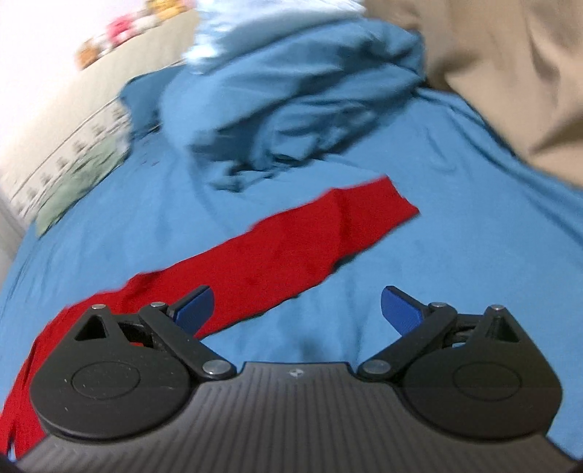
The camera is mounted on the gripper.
how much behind point (271, 354) is point (89, 268)
Answer: That's about 241 mm.
Point (137, 99) is it farther from camera than point (259, 220)? (yes/no)
Answer: Yes.
What's the depth of point (282, 95) in this frame?
Answer: I'd say 366 mm.
How far does point (439, 74) lie from the point of view of this shot?
Answer: About 453 mm from the camera.
Is it more than 230 mm from the camera to point (229, 110)? (yes/no)
Answer: Yes.
